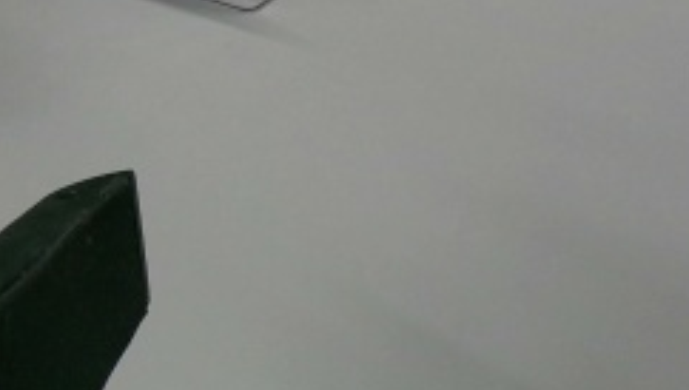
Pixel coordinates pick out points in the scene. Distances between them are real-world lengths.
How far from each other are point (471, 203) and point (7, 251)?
19.4 cm

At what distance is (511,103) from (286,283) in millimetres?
134

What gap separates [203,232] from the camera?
0.815ft

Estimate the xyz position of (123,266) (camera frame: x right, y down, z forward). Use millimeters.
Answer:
(-30, 10, 86)

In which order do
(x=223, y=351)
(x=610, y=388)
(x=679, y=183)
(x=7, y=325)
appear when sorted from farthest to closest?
(x=679, y=183), (x=223, y=351), (x=610, y=388), (x=7, y=325)

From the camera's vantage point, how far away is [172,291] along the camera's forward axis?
231mm

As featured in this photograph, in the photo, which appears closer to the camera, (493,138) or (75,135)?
(493,138)

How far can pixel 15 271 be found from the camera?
67mm

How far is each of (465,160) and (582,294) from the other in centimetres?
7.5

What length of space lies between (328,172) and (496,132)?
0.076 meters

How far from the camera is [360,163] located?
0.266m

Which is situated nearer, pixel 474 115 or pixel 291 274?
pixel 291 274

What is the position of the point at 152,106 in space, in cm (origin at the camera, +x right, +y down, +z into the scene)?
(-9.5, -4.4, 30.8)

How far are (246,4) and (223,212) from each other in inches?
6.20

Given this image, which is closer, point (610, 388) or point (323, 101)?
point (610, 388)

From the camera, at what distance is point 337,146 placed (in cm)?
27.5

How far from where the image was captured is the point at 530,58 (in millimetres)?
303

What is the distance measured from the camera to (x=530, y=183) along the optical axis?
0.247 metres

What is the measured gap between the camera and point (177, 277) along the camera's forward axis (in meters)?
0.235

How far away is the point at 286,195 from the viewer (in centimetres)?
25.7

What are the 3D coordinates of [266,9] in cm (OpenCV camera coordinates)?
(-4.6, -11.0, 36.2)

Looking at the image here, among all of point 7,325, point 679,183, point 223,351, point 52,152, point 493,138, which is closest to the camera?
point 7,325

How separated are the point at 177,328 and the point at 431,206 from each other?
10.4 centimetres
